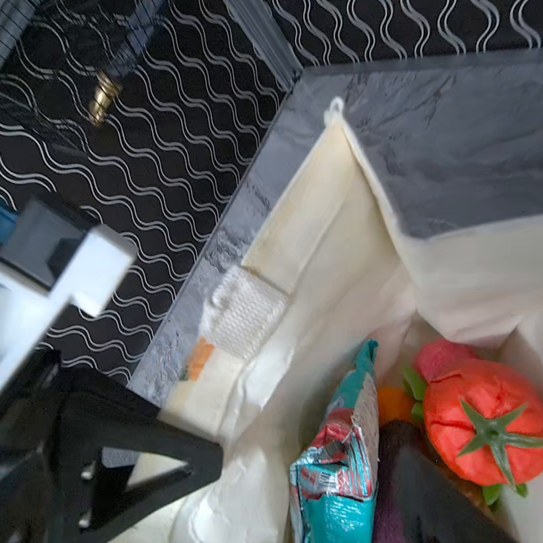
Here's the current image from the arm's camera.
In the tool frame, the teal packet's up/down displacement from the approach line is 0.146 metres down.
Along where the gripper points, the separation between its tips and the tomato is 0.104 metres.
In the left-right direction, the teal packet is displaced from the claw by 0.075 metres right.
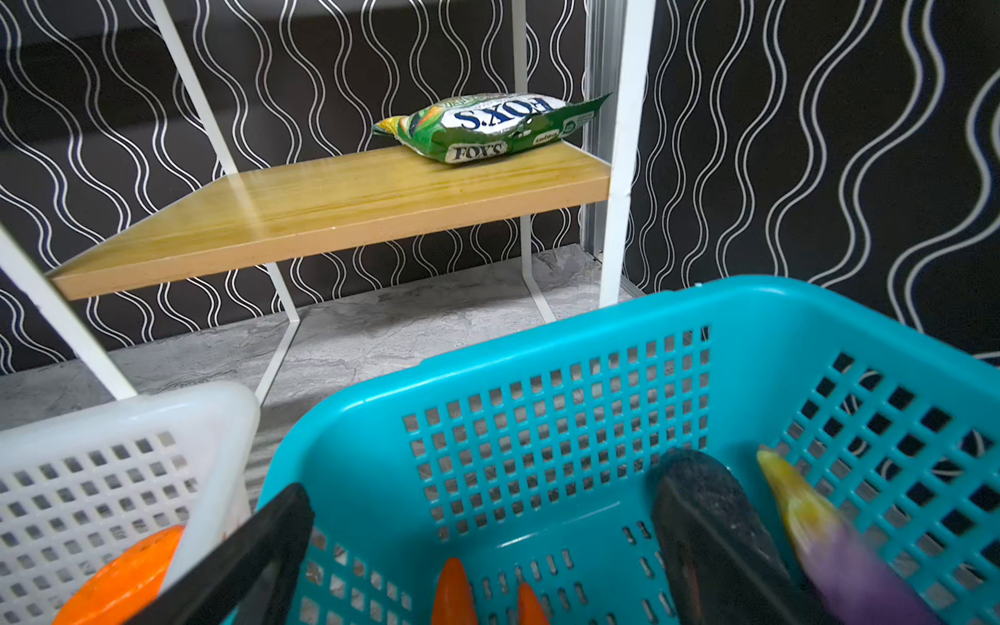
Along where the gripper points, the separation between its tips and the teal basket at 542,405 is 0.075 metres.
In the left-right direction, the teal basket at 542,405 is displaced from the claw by 0.033 metres right.
